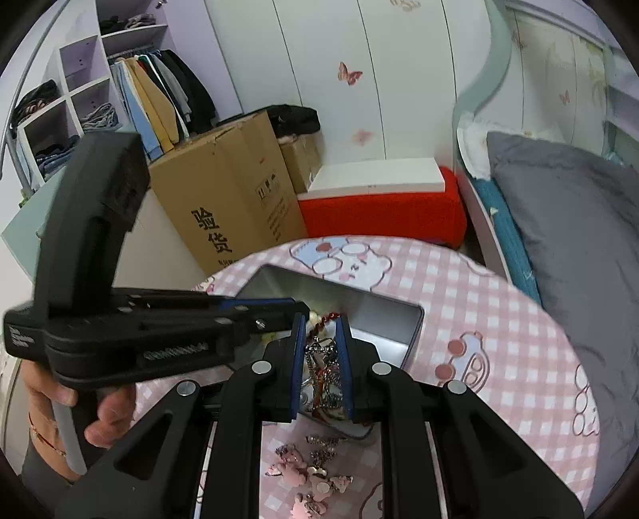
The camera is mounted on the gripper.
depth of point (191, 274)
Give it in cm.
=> Roughly 105 cm from the viewpoint.
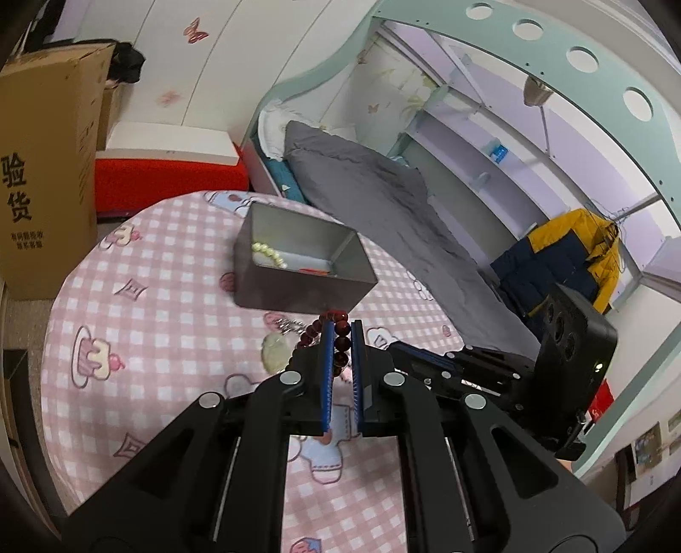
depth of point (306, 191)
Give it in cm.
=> Roughly 103 cm from the viewpoint.
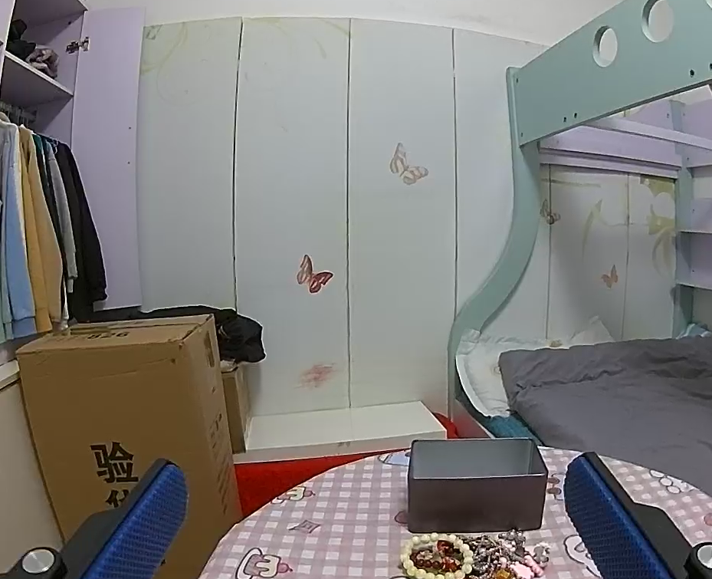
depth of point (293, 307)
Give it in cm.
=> Roughly 164 cm from the viewpoint.
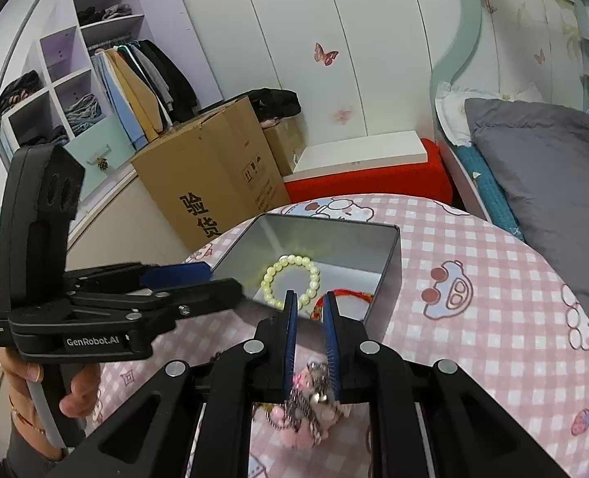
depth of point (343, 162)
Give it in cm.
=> Roughly 110 cm from the viewpoint.
